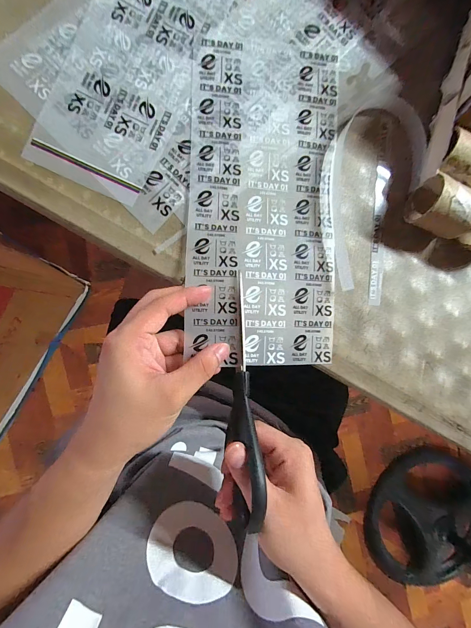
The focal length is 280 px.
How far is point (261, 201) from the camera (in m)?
0.243
